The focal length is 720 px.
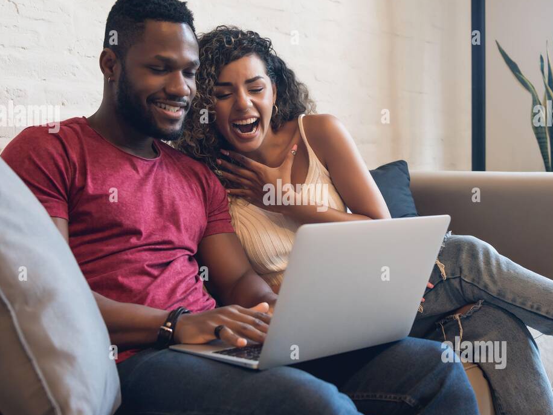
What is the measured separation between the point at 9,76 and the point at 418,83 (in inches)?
76.7

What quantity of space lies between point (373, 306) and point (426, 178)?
1310 mm

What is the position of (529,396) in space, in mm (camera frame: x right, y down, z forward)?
(511, 381, 1439)

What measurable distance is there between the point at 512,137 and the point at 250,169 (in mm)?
2001

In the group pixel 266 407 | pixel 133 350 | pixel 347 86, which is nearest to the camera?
pixel 266 407

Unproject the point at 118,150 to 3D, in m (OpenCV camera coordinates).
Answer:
(-0.31, -0.11, 1.43)

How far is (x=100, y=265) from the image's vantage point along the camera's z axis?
1303 millimetres

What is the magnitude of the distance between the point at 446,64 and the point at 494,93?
0.28 m

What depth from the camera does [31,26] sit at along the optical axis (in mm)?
1687

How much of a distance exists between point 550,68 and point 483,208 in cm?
103

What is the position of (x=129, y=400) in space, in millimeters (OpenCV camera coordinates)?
(-213, 279, 1045)

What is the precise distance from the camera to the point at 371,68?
288 cm

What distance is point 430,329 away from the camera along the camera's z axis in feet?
5.37

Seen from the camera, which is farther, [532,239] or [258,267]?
[532,239]

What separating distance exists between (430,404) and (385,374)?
0.29 feet

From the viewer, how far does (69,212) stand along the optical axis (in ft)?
4.33

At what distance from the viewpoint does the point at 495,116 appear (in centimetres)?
341

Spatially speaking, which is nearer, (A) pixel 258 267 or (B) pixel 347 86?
(A) pixel 258 267

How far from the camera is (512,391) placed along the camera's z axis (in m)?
1.45

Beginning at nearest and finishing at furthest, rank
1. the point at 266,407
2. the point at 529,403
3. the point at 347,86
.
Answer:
the point at 266,407 < the point at 529,403 < the point at 347,86

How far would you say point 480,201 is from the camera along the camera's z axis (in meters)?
2.24

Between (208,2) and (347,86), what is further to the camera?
(347,86)

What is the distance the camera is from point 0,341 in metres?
0.82
